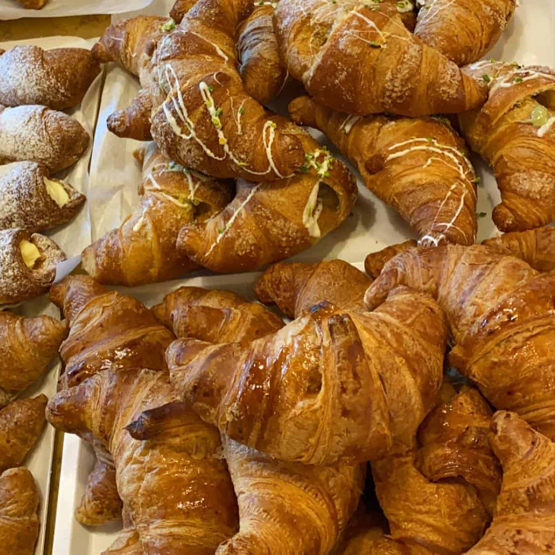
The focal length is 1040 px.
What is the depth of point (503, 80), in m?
0.684
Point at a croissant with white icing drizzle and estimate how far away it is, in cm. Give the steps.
Pixel: (367, 58)
Endpoints: (275, 15), (479, 105)
Apparent size = √((479 - 275)² + (105 - 15)²) = 223 px
Actual size ≈ 14.5 cm
Distance = focal length × actual size / apparent size = 1040 × 14.5 / 223 = 67.6 cm
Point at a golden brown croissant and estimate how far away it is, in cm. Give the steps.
Pixel: (321, 381)
Endpoints: (186, 399), (440, 365)
Apparent size = √((440 - 186)² + (399 - 365)²) = 256 px
Actual size ≈ 13.3 cm
Distance = focal length × actual size / apparent size = 1040 × 13.3 / 256 = 54.0 cm
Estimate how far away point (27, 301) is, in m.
0.789
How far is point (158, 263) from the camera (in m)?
0.730
